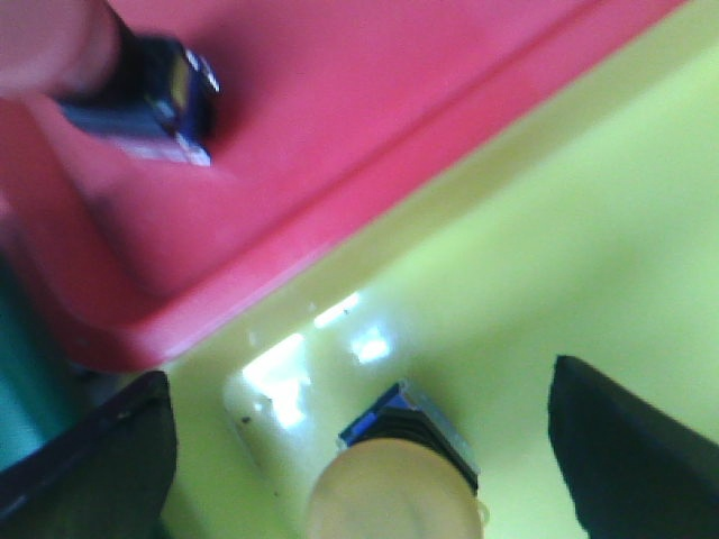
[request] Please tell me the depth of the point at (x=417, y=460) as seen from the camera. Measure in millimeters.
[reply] It's about 118 mm away.
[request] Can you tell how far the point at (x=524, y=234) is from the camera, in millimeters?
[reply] Its depth is about 190 mm.
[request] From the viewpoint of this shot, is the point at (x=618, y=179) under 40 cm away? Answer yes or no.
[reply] Yes
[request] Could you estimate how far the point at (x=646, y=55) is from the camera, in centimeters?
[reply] Estimated at 17.6 cm.
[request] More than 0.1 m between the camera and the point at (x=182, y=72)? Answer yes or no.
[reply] Yes
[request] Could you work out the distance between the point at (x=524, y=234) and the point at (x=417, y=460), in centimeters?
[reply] Close to 9.9 cm.
